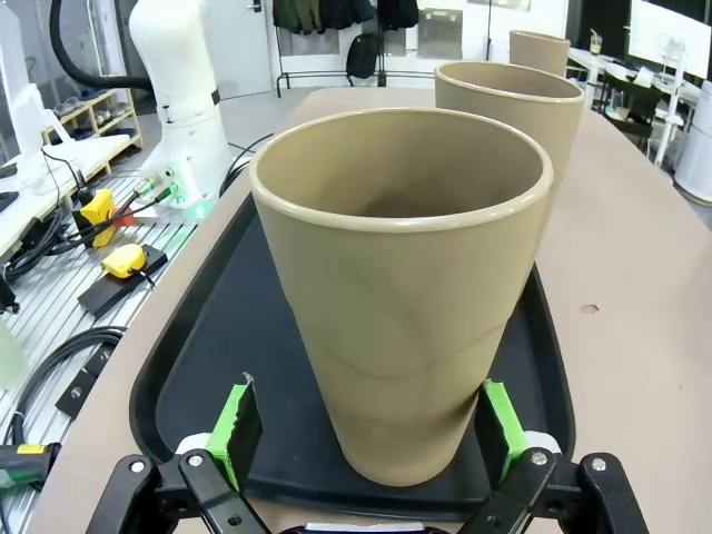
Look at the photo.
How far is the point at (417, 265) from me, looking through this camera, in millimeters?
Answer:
90
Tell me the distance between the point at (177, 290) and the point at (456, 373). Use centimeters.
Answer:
26
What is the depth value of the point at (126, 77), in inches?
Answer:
22
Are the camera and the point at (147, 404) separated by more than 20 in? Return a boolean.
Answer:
False
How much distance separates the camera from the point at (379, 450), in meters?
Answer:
0.16
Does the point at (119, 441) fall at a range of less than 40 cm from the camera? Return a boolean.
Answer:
True
